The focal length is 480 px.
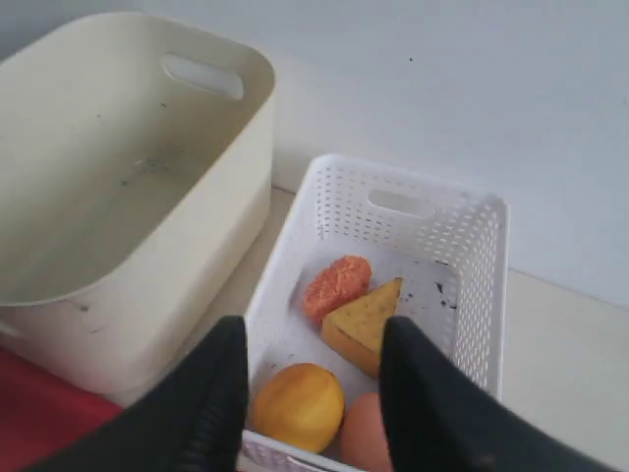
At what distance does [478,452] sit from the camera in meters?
0.065

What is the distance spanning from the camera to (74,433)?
314 mm

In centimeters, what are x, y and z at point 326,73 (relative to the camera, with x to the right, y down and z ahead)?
(1.1, -10.3, 35.0)

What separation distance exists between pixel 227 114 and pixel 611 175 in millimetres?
288

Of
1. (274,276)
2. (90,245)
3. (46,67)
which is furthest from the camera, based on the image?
(90,245)

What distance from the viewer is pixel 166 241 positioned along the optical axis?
0.856 feet

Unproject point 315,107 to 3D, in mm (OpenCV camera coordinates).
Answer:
(3, -85, 377)

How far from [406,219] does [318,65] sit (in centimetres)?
13.9

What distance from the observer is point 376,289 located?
0.360m

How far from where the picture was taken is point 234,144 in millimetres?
295

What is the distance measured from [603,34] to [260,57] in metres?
0.213

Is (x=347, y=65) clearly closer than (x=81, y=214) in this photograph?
Yes

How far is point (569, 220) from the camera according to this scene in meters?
0.355

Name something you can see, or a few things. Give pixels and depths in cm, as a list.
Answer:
- white basket (394,247): 41.6 cm
- lemon (297,406): 28.5 cm
- egg (366,444): 28.7 cm

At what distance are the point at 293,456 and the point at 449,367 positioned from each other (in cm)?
18.2

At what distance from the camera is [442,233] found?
0.389 meters

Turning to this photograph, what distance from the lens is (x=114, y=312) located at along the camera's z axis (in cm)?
25.0

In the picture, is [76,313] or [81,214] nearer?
[76,313]
